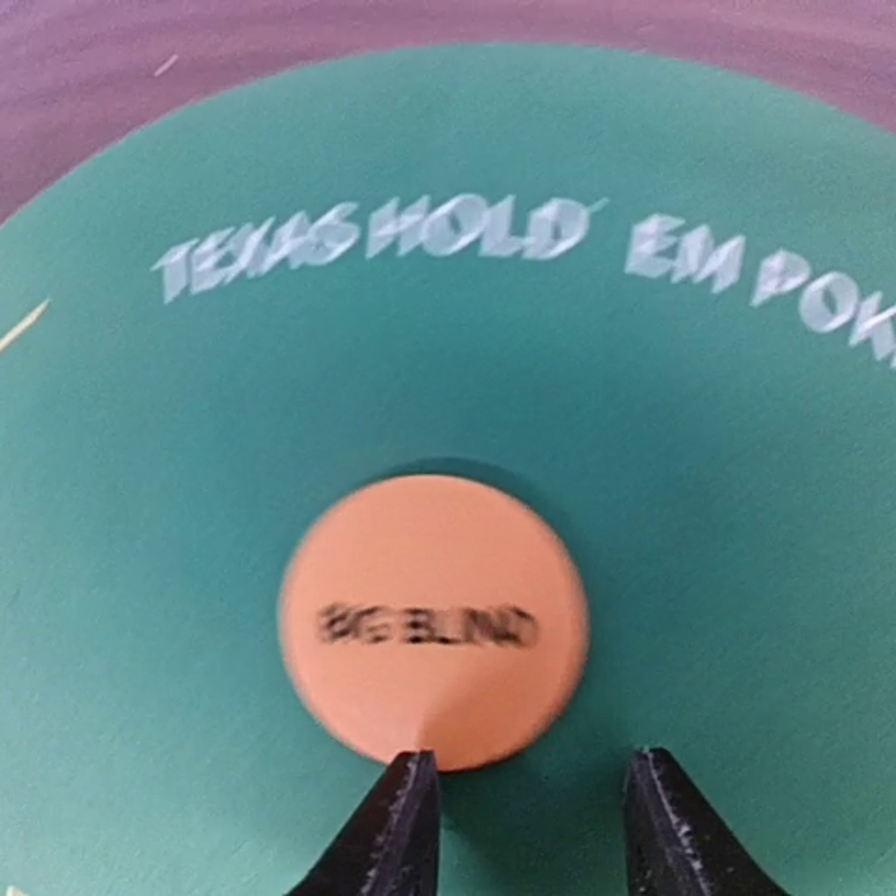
How should I move — left/right, up/down — so the gripper aims at the orange round button disc in mm?
15 mm left / 23 mm up
Please estimate how far the orange round button disc lies ahead of the gripper tips along its pointing axis. Report lengths in mm.
16 mm
